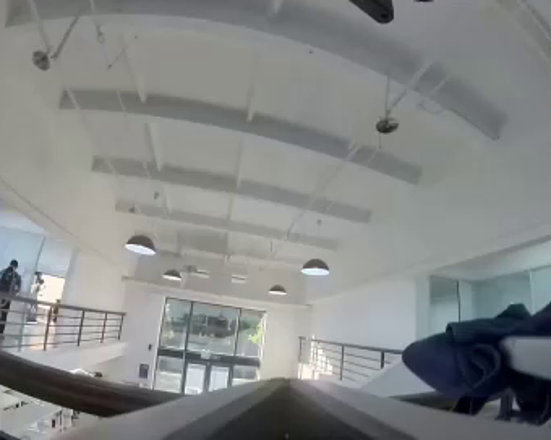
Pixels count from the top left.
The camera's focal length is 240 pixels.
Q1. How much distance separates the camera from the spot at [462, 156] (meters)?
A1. 2.7 m

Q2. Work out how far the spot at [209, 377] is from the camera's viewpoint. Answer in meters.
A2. 6.0 m

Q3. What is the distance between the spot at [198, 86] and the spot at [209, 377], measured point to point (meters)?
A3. 6.9 m

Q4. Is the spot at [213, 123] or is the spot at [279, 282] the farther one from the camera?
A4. the spot at [279, 282]

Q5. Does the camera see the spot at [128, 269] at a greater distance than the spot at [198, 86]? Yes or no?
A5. yes

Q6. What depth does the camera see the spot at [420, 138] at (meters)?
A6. 2.9 m

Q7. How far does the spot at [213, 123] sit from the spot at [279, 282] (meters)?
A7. 5.1 m

